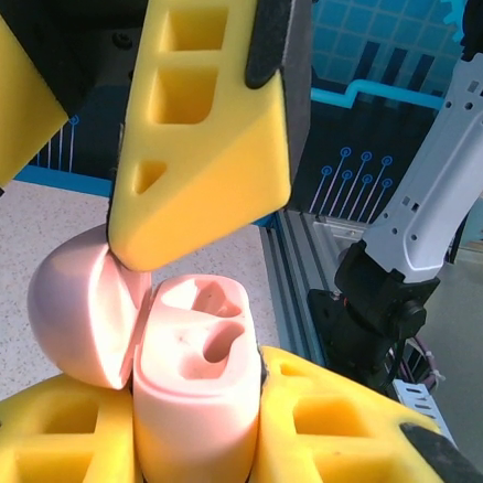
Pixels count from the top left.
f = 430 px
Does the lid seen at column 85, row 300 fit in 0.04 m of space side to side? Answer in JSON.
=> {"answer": true}
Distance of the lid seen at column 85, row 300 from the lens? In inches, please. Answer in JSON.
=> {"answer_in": 2.4}
